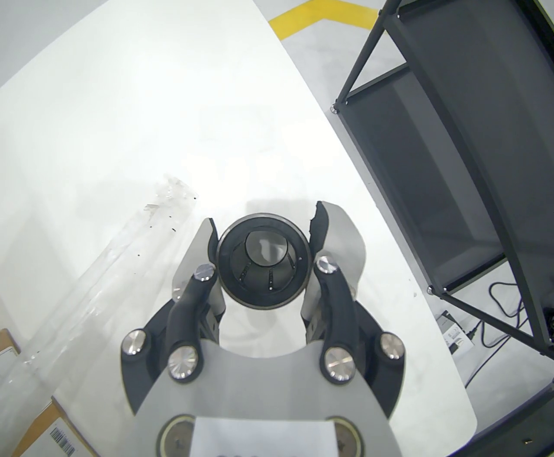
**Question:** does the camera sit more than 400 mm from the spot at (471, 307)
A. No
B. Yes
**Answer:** B. Yes

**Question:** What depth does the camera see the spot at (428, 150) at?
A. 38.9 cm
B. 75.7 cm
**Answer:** B. 75.7 cm

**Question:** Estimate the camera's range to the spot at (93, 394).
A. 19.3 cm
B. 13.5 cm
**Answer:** A. 19.3 cm

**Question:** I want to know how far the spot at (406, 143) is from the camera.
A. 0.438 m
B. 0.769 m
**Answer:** B. 0.769 m

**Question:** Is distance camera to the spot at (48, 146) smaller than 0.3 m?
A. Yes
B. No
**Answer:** A. Yes

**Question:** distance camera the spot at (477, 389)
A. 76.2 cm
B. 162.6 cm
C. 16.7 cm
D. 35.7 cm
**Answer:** A. 76.2 cm

